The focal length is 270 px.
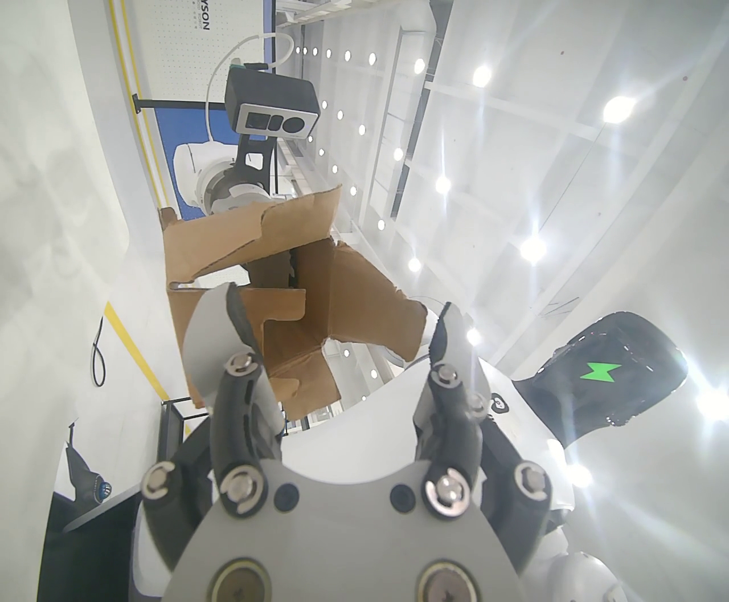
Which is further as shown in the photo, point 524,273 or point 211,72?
point 524,273

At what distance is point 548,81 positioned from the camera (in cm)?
337.3

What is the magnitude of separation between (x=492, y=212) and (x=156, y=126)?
4557mm

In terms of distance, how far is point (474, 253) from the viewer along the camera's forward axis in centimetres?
468.0

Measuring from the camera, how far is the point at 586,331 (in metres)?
0.48

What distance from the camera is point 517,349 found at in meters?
4.63

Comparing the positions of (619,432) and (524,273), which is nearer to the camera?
(619,432)

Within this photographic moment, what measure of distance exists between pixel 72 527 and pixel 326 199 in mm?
836

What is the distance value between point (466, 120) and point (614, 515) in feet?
18.71

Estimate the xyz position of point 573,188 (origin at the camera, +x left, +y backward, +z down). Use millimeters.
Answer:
(-3166, -3657, -1648)

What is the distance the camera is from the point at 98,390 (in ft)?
4.23

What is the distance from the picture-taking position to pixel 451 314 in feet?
0.38

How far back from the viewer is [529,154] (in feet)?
12.46

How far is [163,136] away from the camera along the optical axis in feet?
7.37

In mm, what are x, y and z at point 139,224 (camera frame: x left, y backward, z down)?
(1649, -2080, -641)

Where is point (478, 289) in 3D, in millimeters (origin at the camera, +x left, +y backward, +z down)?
(-2314, -4822, -290)

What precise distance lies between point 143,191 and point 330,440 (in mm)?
2779

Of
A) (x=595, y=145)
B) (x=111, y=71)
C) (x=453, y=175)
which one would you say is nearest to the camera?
(x=111, y=71)

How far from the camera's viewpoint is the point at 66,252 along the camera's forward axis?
0.30 meters

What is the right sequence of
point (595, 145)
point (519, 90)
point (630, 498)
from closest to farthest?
point (630, 498) → point (595, 145) → point (519, 90)

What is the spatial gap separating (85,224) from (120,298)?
1677mm

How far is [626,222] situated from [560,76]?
6.877 ft
